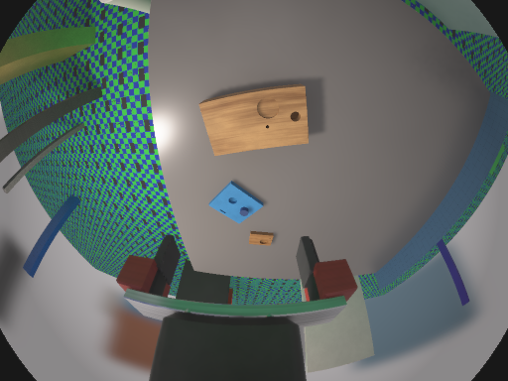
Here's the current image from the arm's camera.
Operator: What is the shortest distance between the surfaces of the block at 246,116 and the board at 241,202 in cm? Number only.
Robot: 9.3
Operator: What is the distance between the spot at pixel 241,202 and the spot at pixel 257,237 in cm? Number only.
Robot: 16.3
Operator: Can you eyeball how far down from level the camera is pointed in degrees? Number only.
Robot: 51
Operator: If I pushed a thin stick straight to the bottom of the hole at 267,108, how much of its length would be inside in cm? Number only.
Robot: 0.5
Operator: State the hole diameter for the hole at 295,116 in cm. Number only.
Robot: 1.9
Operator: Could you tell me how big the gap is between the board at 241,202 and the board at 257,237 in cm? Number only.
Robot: 5.9
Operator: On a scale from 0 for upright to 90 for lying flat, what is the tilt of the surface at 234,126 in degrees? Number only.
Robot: 90
